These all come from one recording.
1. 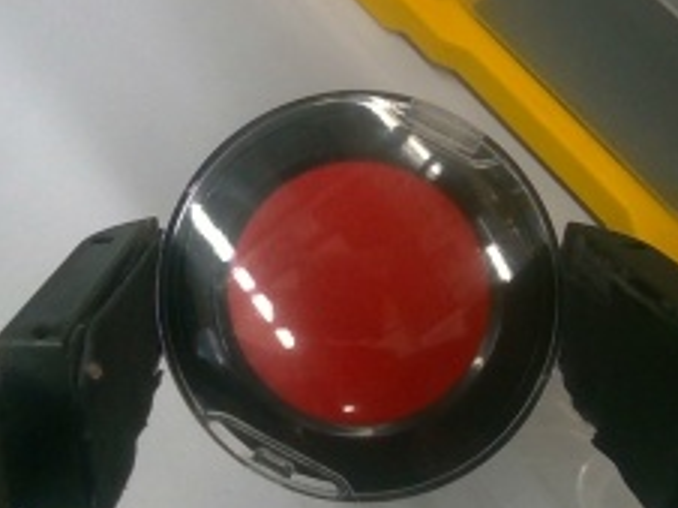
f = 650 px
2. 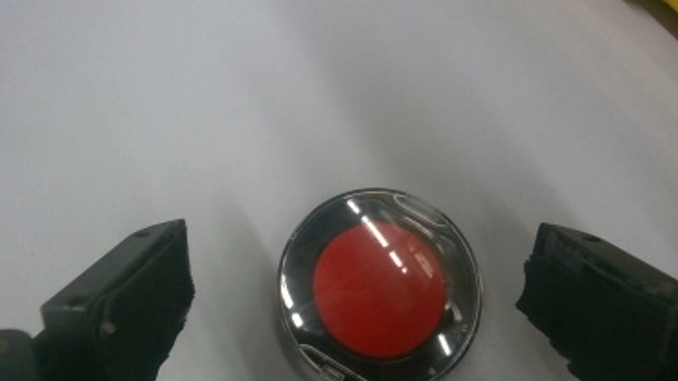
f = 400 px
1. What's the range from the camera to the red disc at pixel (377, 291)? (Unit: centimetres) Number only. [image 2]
12.0
